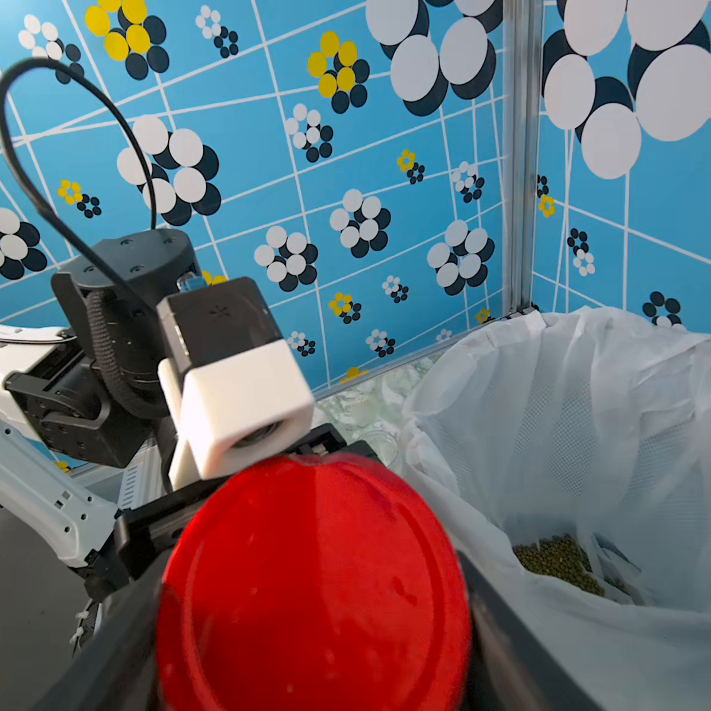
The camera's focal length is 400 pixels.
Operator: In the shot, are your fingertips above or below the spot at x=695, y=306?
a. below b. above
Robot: a.
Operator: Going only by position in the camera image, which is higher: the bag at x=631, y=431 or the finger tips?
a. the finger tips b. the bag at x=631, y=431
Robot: b.
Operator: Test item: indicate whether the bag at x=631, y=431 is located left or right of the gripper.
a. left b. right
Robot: b.
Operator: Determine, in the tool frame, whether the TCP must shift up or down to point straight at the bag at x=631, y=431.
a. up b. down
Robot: b.
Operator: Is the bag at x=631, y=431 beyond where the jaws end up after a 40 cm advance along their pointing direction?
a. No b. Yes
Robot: a.
